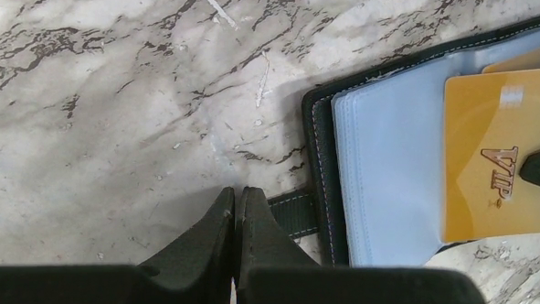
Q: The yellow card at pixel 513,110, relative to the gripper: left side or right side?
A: Right
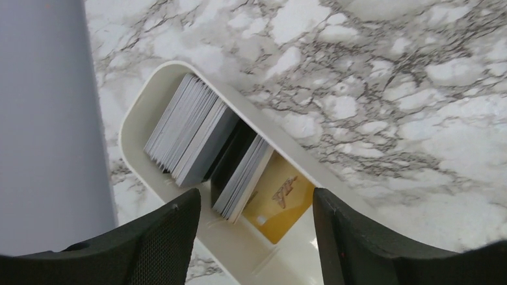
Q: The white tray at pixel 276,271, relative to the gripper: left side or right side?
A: Right
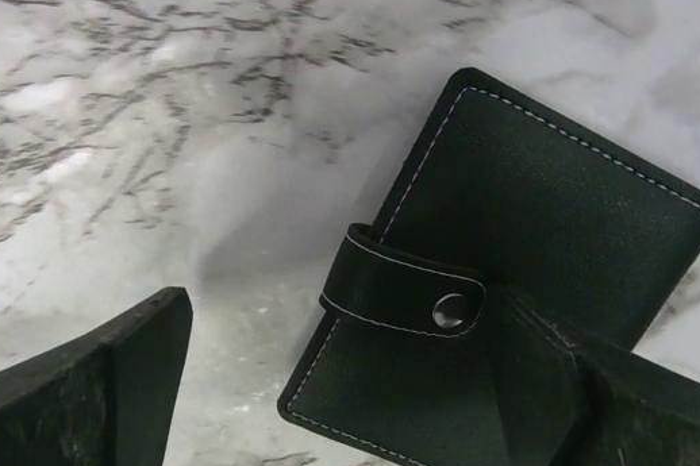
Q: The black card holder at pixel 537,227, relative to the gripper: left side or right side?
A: Right
